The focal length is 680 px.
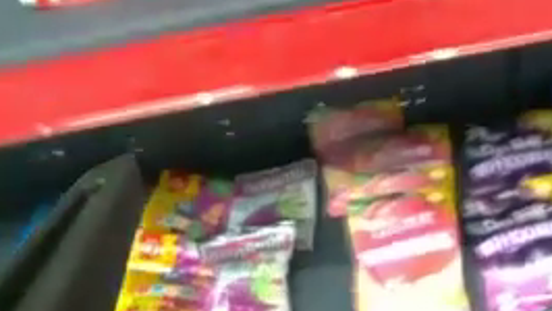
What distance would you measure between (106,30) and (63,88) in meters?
0.04

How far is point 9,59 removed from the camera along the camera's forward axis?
1.329 feet

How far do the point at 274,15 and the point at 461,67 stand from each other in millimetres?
455

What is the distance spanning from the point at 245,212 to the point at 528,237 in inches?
12.39

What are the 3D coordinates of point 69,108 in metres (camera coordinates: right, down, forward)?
(-0.115, -0.025, 0.406)

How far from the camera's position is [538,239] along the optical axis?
66.4 cm

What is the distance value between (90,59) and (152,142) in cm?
49.3

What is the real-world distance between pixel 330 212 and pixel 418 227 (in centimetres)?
11.0

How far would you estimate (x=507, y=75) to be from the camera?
2.541 ft

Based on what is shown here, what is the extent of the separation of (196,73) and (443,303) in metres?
0.39

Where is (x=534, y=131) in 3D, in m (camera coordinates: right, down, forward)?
(0.291, -0.027, 0.740)

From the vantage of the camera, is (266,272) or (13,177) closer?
(266,272)

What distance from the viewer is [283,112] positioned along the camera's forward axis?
2.751ft

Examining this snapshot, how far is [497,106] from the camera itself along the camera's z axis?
80.6 cm

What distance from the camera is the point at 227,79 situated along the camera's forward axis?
38.5cm

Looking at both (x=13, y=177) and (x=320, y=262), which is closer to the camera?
(x=320, y=262)

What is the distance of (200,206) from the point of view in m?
0.82

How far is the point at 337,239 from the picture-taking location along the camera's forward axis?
74.5cm

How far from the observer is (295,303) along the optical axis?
2.332 ft

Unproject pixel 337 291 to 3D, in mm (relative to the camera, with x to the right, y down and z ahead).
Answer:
(66, 144, 706)
